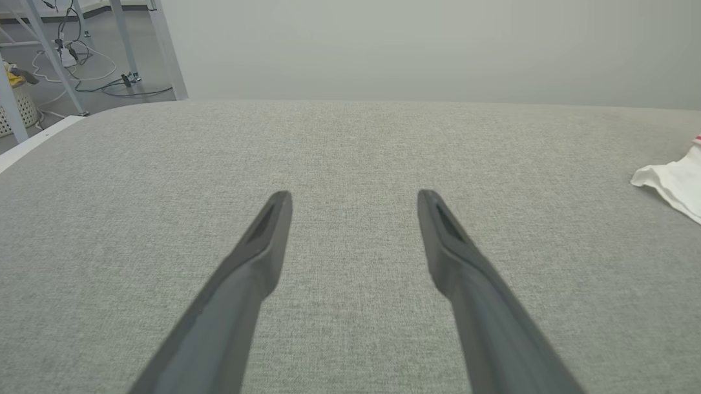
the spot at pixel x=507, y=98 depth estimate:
64.1 centimetres
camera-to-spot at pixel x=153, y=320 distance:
17.6 centimetres
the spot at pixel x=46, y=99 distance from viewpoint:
118.1 centimetres
